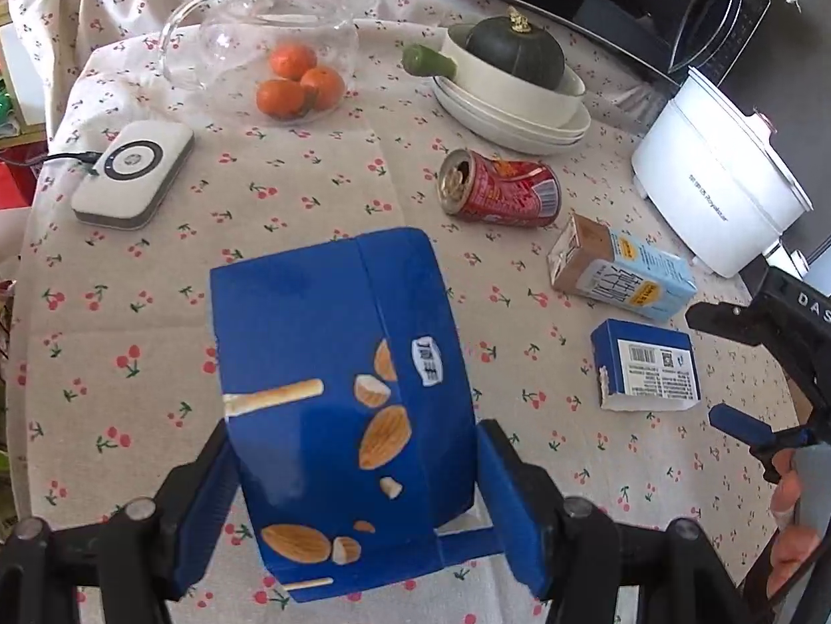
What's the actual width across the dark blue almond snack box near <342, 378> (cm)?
6.7 centimetres.
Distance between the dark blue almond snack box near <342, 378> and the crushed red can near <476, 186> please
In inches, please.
7.8 inches.
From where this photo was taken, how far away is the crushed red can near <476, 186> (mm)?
251 millimetres.
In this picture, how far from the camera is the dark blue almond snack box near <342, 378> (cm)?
10.5 centimetres.
